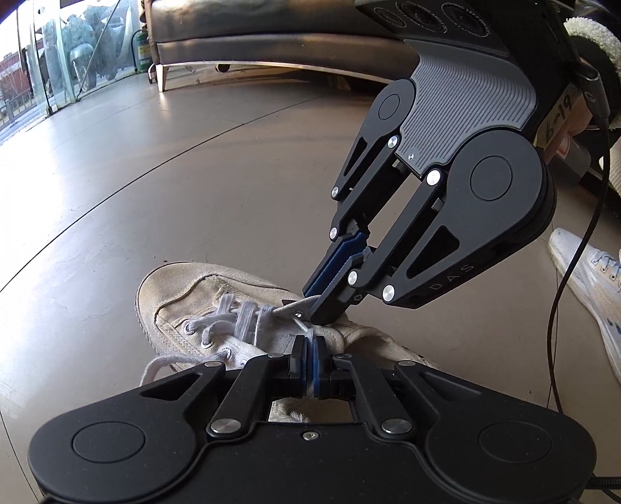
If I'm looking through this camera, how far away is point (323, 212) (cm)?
33.1 cm
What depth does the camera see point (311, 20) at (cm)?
42.0 cm
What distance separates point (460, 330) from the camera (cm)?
23.3 cm
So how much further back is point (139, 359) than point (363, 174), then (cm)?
5.5 cm
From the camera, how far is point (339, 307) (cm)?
16.3 cm
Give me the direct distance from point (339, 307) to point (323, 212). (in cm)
19.0 cm
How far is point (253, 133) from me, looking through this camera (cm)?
48.3 cm
